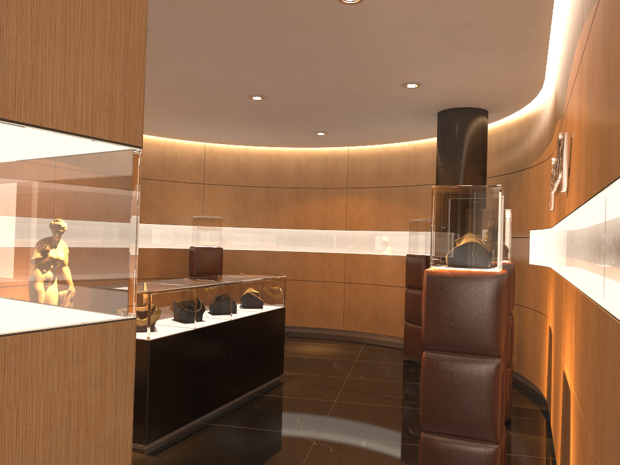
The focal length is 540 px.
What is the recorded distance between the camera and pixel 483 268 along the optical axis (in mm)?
3123

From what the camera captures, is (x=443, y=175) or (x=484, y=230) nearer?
(x=484, y=230)

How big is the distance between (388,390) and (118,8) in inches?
215

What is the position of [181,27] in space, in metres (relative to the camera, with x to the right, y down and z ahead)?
(-1.02, -1.63, 4.27)

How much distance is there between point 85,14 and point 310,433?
13.5 feet

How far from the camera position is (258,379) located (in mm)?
5801

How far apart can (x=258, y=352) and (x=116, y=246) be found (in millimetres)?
4737

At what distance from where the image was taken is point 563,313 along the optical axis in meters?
3.46

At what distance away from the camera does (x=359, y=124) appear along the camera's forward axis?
7566 mm

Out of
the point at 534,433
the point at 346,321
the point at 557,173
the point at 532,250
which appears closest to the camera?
the point at 557,173

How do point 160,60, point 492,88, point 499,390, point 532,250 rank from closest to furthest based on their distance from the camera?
point 499,390 → point 160,60 → point 492,88 → point 532,250

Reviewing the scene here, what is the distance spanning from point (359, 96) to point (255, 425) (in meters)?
3.69

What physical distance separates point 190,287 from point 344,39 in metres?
2.44

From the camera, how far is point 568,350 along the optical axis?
308cm

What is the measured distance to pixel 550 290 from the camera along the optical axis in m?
5.33

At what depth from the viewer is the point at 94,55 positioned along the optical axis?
3.81 feet

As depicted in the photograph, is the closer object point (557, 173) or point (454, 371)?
point (454, 371)

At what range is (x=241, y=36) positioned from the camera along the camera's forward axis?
14.5 ft

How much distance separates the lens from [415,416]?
16.8ft

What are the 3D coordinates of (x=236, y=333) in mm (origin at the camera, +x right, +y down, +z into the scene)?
(-730, 1000, 5327)

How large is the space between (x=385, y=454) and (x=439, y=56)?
3377mm

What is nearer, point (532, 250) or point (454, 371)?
point (454, 371)

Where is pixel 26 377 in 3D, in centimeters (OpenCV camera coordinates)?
(-55, 28, 105)
